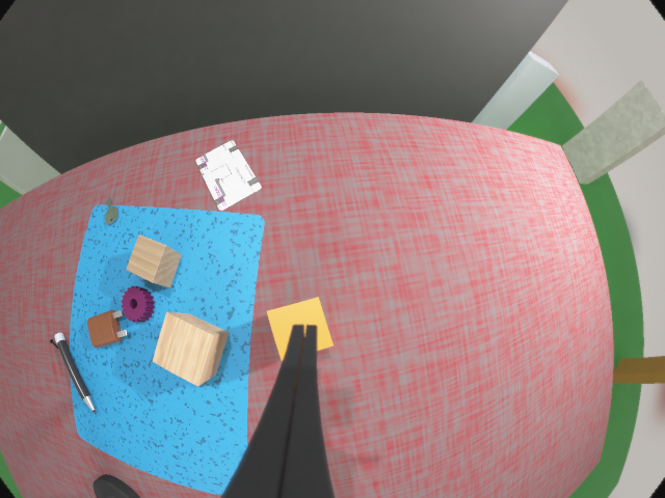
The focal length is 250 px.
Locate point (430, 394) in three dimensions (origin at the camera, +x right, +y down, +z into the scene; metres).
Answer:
(0.109, 0.162, 0.231)

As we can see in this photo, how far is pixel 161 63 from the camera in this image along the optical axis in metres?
0.35

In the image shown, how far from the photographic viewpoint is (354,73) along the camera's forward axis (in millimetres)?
521

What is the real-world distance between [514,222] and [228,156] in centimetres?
41.2

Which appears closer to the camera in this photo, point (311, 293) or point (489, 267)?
point (311, 293)

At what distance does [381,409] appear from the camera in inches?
8.72

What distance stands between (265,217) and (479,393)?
1.086ft

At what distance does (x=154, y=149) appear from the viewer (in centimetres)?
26.5

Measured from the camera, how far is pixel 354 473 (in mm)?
196

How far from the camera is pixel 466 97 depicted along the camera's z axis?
61.5cm

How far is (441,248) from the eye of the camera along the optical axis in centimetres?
27.8

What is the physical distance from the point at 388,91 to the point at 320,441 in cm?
74.9

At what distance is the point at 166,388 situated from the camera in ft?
0.64

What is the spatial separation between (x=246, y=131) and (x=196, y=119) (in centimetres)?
42.9

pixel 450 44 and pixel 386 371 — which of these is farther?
pixel 450 44

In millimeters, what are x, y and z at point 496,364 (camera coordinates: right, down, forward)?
(208, 147, 248)

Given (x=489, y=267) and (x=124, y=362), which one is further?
(x=489, y=267)
